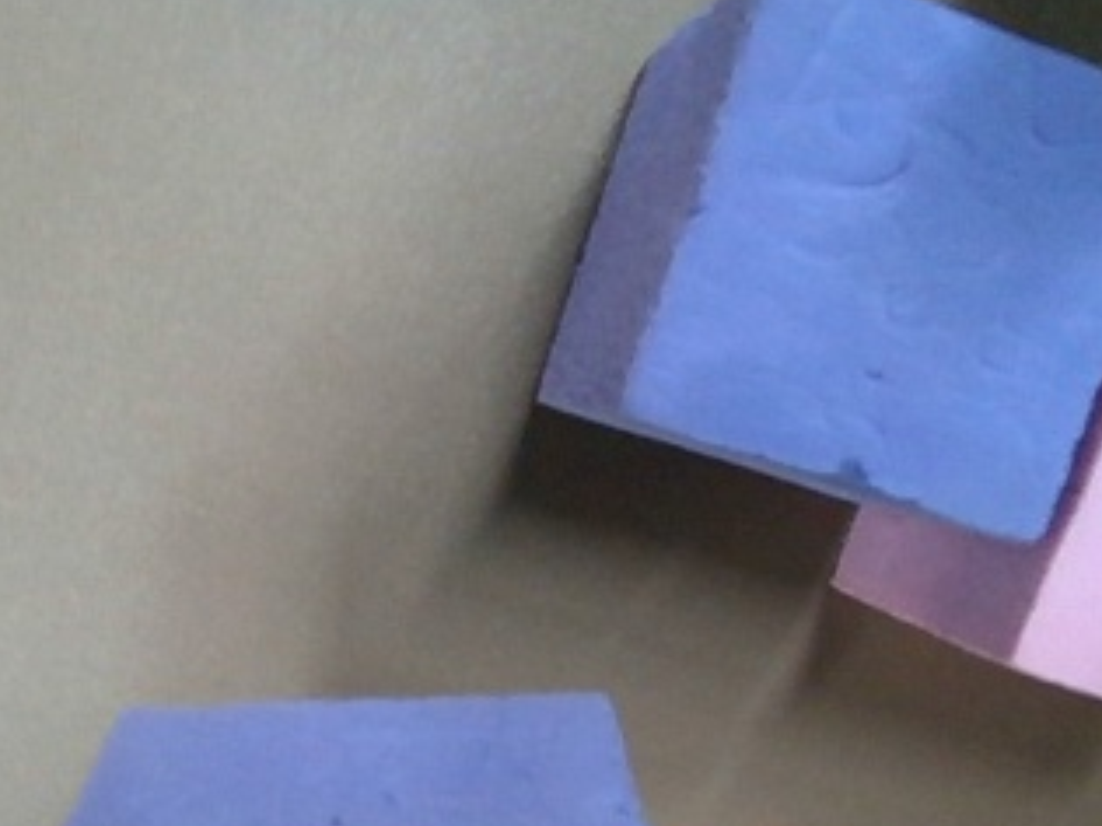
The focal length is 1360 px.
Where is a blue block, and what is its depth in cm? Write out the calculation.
Position in the image: (879, 215)
Opposite edges: (784, 473), (957, 11)
Size in pixels = √((957 − 784)² + (473 − 11)²) = 493 px
Physical size ≈ 6.0 cm
Depth = focal length × physical size ÷ size in pixels = 1360 × 6.0 ÷ 493 = 16.6 cm
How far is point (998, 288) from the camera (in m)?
0.17
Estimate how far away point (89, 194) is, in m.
0.21
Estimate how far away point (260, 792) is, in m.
0.14
